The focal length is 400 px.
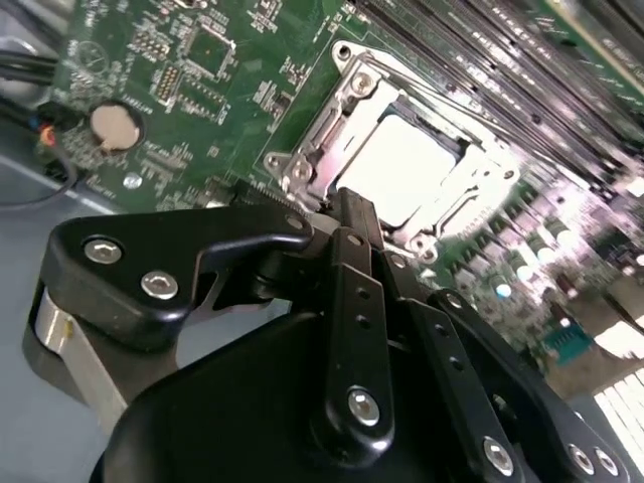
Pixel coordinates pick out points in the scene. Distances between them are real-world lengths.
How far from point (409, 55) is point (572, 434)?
0.137m

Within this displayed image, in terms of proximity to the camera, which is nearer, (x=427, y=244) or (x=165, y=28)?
(x=165, y=28)

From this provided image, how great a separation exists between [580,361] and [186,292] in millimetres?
244

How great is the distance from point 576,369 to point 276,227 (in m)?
0.218

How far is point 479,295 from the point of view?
226 millimetres

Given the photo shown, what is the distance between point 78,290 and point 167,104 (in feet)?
0.413

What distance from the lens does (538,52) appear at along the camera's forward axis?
15.5cm

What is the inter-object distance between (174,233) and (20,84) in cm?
16.0

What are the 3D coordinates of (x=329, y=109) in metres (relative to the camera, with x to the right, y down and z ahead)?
(0.004, -0.054, 0.166)

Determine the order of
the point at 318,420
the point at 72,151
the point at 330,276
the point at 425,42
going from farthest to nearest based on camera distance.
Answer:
the point at 72,151 → the point at 425,42 → the point at 330,276 → the point at 318,420

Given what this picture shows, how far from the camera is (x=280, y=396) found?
6.6 centimetres

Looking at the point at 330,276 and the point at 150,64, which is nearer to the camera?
the point at 330,276

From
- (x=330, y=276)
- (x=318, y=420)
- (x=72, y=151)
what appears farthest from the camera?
(x=72, y=151)

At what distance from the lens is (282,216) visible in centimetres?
11.2

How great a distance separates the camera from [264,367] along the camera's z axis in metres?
0.070

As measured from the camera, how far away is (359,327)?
8.0cm

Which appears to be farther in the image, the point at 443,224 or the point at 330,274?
the point at 443,224

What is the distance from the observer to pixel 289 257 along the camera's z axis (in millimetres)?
107

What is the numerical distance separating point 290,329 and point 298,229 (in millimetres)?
36

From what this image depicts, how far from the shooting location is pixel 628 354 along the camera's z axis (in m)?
0.208

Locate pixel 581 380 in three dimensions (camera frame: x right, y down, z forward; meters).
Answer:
(0.149, 0.081, 0.226)

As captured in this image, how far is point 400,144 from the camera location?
0.170 meters

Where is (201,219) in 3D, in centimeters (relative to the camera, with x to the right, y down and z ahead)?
(-2.8, -0.5, 9.5)
